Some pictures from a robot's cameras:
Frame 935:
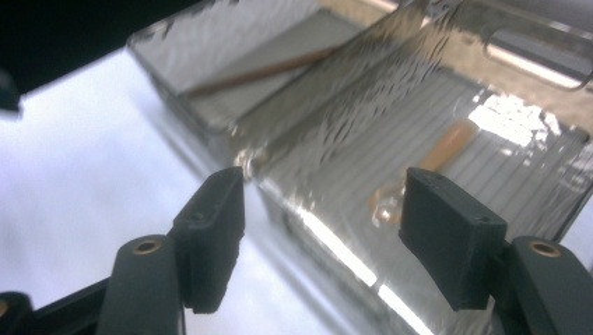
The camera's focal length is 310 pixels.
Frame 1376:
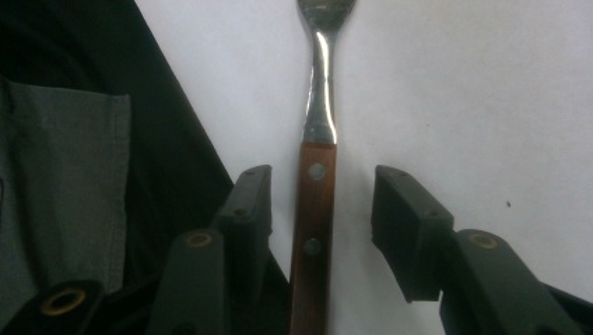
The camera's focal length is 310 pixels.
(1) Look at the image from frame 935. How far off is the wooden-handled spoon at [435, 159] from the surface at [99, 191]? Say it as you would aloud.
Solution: Twelve inches.
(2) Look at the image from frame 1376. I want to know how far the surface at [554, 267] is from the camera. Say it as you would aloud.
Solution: Five inches.
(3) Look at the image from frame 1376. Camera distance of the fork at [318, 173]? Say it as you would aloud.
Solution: Five inches.
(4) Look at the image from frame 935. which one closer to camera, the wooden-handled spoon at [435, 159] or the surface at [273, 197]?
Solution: The surface at [273, 197].
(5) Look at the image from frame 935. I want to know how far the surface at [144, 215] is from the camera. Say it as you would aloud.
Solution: Ten inches.
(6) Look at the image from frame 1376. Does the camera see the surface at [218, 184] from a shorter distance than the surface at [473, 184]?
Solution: No.
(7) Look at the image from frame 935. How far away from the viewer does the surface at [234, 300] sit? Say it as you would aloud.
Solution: Nine inches.
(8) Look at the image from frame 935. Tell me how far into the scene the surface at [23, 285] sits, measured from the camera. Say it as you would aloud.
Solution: Nine inches.
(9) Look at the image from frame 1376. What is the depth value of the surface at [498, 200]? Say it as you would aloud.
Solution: Five inches.
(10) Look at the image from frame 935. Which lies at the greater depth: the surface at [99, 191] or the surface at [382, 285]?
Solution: The surface at [99, 191].
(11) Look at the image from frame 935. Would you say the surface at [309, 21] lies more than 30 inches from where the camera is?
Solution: No.
